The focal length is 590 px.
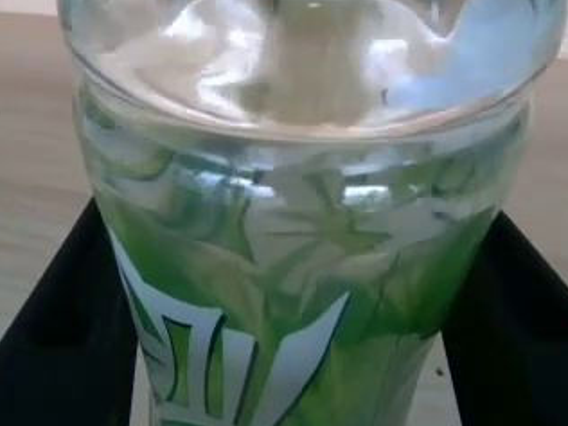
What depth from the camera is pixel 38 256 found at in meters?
0.28

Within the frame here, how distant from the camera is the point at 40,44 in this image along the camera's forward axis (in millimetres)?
459

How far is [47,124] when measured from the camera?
367 mm

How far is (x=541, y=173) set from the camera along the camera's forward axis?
333 mm

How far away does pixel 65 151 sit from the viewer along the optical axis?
13.56 inches

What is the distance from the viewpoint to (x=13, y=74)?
419mm

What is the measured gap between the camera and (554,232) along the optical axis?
11.74 inches
